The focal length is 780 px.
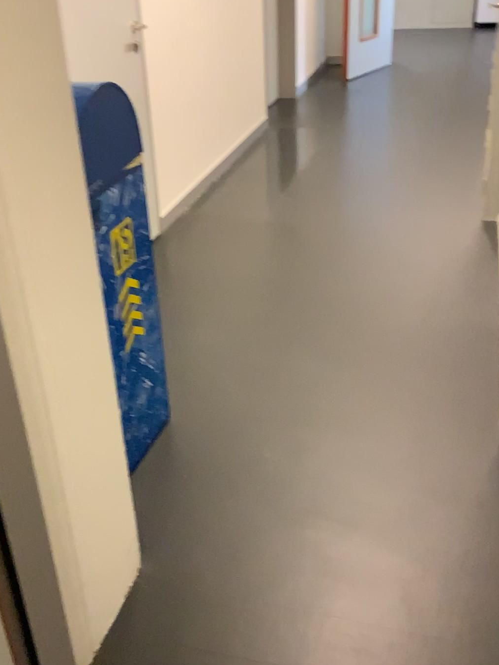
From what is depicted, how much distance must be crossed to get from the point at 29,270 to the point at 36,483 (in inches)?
14.6

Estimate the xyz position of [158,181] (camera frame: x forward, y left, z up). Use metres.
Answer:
(4.17, 0.48, 0.80)

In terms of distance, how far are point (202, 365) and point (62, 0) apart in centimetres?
162

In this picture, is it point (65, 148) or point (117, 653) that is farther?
point (117, 653)

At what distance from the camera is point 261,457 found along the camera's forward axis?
2394 millimetres

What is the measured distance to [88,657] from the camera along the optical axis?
166 centimetres

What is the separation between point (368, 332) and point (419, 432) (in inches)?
27.4

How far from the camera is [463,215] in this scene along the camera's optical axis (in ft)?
13.9

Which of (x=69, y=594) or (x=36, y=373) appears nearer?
(x=36, y=373)

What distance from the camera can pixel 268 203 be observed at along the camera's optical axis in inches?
181

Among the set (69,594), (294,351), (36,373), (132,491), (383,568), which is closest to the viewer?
(36,373)

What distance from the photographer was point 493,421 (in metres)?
2.52

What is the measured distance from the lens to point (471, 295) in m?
3.38

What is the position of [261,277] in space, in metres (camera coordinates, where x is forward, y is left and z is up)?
(3.66, -0.05, 0.25)

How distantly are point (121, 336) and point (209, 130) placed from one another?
291cm

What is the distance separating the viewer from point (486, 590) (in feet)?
6.16

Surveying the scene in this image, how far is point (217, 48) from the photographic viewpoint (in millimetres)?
4814

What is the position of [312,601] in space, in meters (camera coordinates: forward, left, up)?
(1.86, -0.15, -0.65)

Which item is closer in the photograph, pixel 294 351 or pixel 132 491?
pixel 132 491

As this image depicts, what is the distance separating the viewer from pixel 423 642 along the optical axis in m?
1.74

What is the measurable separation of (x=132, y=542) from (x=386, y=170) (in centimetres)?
368

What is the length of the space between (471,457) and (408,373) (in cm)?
52

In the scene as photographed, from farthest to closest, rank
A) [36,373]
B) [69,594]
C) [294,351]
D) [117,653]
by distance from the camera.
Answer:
[294,351] > [117,653] > [69,594] > [36,373]
